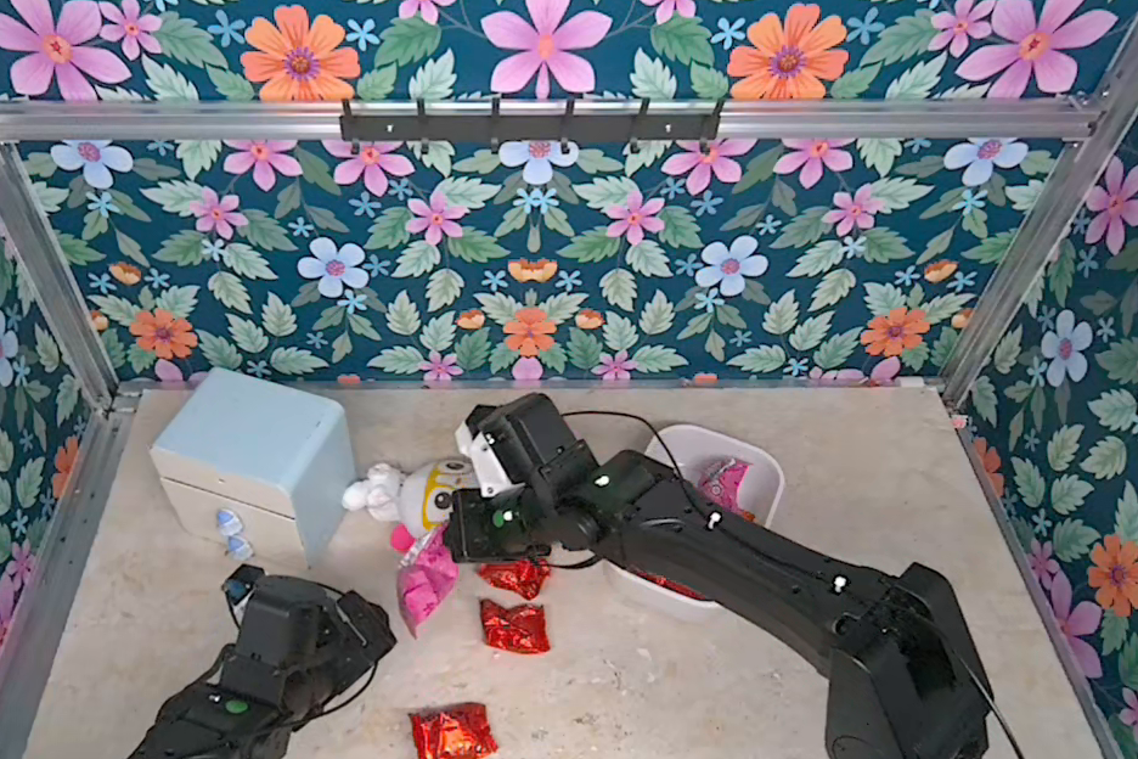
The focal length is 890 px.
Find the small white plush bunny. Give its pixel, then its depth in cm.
(376, 492), 105.7 cm
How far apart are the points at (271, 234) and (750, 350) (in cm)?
65.3
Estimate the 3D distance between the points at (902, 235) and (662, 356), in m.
0.33
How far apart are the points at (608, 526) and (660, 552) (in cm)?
4.7
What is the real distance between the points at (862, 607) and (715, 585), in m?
0.10
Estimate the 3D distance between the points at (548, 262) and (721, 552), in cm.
61.6
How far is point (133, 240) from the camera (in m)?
1.08
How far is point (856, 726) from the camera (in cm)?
53.0
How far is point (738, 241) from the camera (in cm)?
109.2
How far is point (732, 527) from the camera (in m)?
0.61
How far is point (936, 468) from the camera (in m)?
1.14
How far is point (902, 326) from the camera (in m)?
1.19
